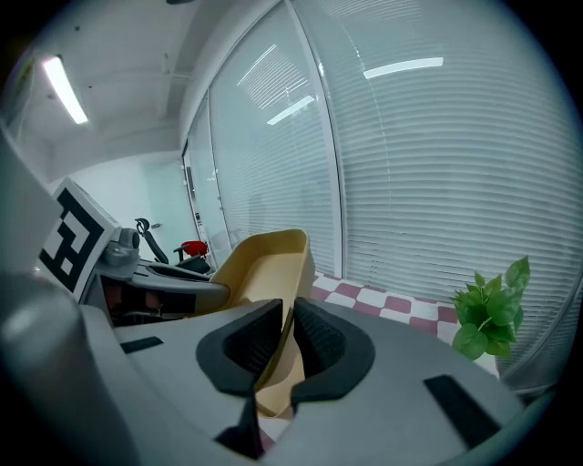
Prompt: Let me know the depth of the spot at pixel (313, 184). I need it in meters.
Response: approx. 0.528 m

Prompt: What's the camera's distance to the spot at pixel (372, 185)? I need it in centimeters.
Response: approx. 38.9 cm

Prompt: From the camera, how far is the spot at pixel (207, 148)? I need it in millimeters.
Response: approx. 1132 mm

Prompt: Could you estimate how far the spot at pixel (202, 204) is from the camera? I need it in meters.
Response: approx. 1.606 m

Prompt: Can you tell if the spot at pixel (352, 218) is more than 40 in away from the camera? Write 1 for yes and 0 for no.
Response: 0

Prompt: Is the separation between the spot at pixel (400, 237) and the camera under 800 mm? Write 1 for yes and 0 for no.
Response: 1

